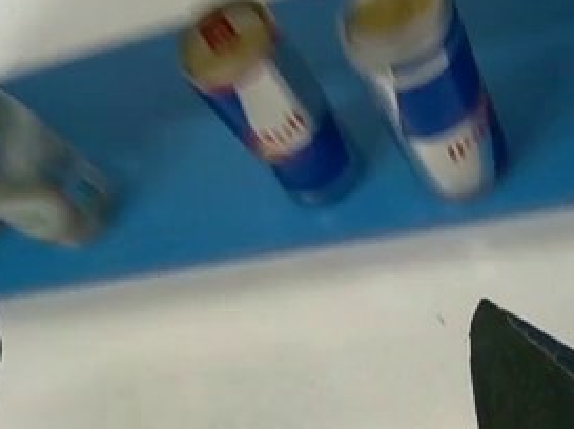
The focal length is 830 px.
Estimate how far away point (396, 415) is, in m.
0.424
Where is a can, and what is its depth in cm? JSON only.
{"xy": [402, 32], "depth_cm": 34.9}
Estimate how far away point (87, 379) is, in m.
0.517
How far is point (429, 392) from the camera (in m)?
0.423
